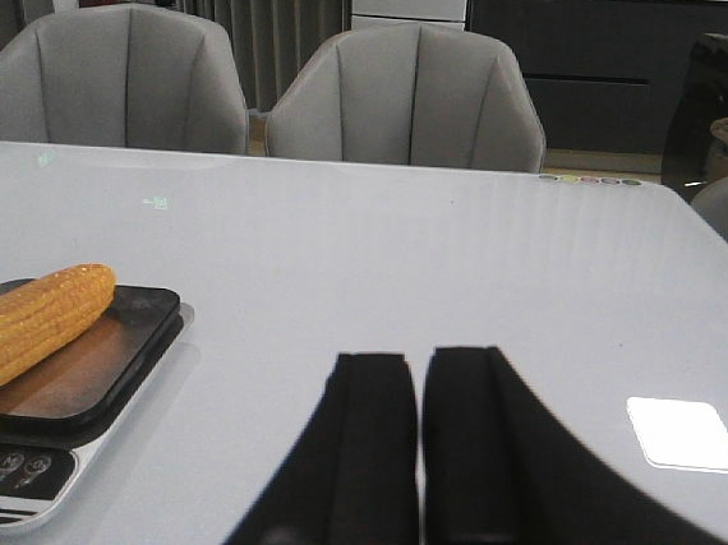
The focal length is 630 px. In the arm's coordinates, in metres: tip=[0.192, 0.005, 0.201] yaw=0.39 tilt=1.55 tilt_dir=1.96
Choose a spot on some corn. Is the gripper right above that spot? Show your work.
Corn: at (45, 317)
Spot straight below the gripper: (421, 396)
Error right in the image ≈ -0.209 m
Error up in the image ≈ 0.220 m
Image right, in the arm's axes = (cos(yaw), sin(yaw)) = (cos(0.39), sin(0.39)) = (0.925, 0.380)
Image up, in the arm's axes = (-sin(yaw), cos(yaw)) = (-0.380, 0.925)
Move = error right * image right + error up * image up = -0.209 * (0.925, 0.380) + 0.220 * (-0.380, 0.925) = (-0.277, 0.124) m
Goal = tip + move = (0.192, 0.005) + (-0.277, 0.124) = (-0.085, 0.129) m
Length of the move = sqrt((-0.277)^2 + 0.124^2) = 0.303 m
Lined up (within 0.02 m)? 0.303 >= 0.02, so no
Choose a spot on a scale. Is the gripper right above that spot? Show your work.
Scale: at (96, 368)
Spot straight below the gripper: (421, 396)
Error right in the image ≈ -0.182 m
Error up in the image ≈ 0.214 m
Image right, in the arm's axes = (cos(yaw), sin(yaw)) = (cos(0.39), sin(0.39)) = (0.925, 0.380)
Image up, in the arm's axes = (-sin(yaw), cos(yaw)) = (-0.380, 0.925)
Move = error right * image right + error up * image up = -0.182 * (0.925, 0.380) + 0.214 * (-0.380, 0.925) = (-0.250, 0.129) m
Goal = tip + move = (0.192, 0.005) + (-0.250, 0.129) = (-0.058, 0.134) m
Length of the move = sqrt((-0.250)^2 + 0.129^2) = 0.281 m
Lined up (within 0.02 m)? 0.281 >= 0.02, so no
